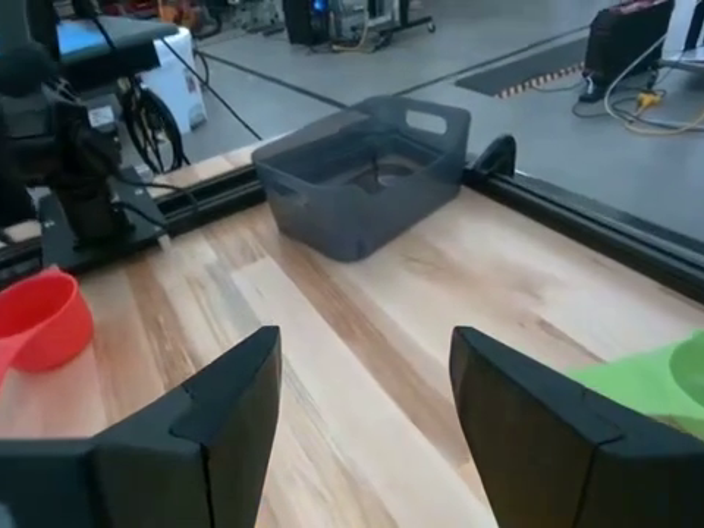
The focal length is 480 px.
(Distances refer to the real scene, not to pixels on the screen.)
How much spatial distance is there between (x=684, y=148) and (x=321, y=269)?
280.2cm

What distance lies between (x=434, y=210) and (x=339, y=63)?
4529 mm

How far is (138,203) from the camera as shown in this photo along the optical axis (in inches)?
20.96

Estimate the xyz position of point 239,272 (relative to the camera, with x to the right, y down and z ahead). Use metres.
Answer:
(-0.109, 0.008, 0.456)

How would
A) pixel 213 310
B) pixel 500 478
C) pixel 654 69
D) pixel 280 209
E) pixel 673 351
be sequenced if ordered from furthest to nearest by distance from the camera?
pixel 654 69 > pixel 280 209 > pixel 213 310 > pixel 673 351 > pixel 500 478

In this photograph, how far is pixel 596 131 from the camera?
282.8cm

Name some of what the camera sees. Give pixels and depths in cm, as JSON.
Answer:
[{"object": "dark basket", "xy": [360, 175], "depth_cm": 59.2}]

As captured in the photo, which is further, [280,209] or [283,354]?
[280,209]

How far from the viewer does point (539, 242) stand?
44.4 cm

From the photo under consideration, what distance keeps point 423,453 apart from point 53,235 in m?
0.459

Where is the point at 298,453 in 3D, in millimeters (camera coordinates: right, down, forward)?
(-34, 118, 293)

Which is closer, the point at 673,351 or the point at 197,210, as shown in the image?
the point at 673,351

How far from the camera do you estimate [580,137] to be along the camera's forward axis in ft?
9.182

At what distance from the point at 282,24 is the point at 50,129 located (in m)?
6.139

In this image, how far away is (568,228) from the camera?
0.446 metres

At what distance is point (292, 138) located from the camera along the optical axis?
520 millimetres

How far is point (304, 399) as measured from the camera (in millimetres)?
327

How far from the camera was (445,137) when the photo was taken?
519mm
